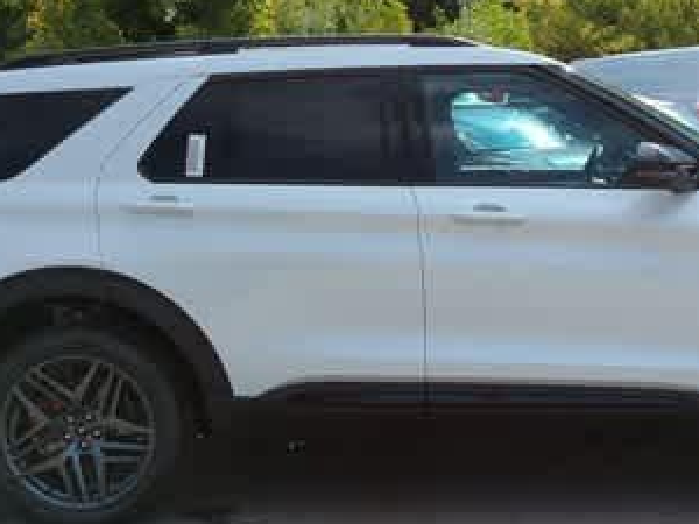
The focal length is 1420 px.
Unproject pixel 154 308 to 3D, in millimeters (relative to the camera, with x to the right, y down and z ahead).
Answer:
(-700, 169, 5179)

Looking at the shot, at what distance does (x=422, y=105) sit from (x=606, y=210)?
30.9 inches

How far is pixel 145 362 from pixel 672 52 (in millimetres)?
19314

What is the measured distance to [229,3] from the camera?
12.5 meters

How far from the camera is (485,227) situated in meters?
5.01

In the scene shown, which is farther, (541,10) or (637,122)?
(541,10)

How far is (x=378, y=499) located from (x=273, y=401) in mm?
737

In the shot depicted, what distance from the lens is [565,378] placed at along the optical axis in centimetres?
501

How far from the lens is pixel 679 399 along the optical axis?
500 cm

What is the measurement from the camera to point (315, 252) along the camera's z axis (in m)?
5.10

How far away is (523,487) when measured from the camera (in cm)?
569

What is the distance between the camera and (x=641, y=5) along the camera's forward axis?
38413 millimetres

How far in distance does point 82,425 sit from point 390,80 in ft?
5.62

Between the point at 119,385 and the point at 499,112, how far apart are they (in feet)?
5.67

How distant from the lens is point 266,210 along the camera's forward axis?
203 inches

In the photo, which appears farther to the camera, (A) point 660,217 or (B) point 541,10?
(B) point 541,10

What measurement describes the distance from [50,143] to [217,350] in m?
1.01

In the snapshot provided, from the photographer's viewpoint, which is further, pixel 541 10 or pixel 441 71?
pixel 541 10

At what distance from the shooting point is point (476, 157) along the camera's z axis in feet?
16.9

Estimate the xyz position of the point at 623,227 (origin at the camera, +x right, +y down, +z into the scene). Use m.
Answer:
(0.97, -0.12, 4.97)

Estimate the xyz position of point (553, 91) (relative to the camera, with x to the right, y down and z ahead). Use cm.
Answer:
(74, -62, 516)
